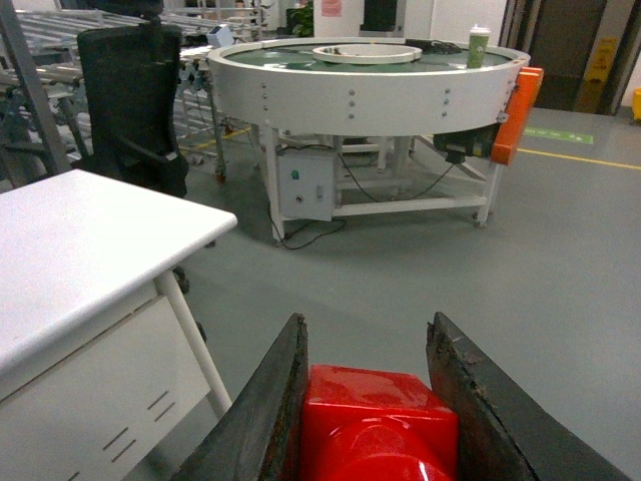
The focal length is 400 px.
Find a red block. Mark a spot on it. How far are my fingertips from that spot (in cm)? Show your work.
Where the fingertips would meet: pixel (362, 341), depth ~ 10.1 cm
Red block: pixel (376, 415), depth ~ 7.5 cm
Forward = object depth - fingertip depth = 7.5 - 10.1 = -2.6 cm
Right of the fingertips ~ 0.0 cm
Down from the fingertips ~ 0.8 cm
Total distance = sqrt(forward**2 + right**2 + down**2) = sqrt((-2.6)**2 + 0.0**2 + 0.8**2) = 2.7 cm
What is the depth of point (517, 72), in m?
1.804
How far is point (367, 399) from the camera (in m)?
0.078
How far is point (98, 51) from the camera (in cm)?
120.3
